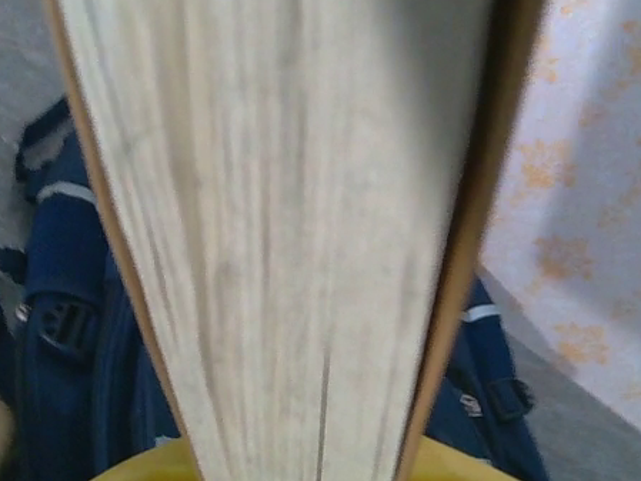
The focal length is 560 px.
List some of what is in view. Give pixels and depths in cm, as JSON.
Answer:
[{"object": "brown book", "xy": [277, 184], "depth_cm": 4.5}]

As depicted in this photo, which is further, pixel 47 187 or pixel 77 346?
pixel 47 187

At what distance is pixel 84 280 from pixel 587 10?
0.417m

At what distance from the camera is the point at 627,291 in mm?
519

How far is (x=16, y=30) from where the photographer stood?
54.8cm

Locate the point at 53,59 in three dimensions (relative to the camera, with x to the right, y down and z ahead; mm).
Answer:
(-266, -180, 545)

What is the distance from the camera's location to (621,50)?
0.438 m

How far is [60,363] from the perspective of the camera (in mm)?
286

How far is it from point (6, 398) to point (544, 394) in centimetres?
45.6

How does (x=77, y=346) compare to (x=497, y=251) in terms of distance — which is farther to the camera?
(x=497, y=251)

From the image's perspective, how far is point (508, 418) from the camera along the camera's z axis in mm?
430

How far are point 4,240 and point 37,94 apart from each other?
0.596ft

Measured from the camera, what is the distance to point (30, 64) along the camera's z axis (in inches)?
20.52

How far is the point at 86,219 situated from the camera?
346mm

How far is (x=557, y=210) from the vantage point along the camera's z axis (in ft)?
1.683

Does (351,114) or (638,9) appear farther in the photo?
(638,9)

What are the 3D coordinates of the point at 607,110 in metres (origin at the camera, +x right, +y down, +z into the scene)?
(0.237, -0.107, 0.461)
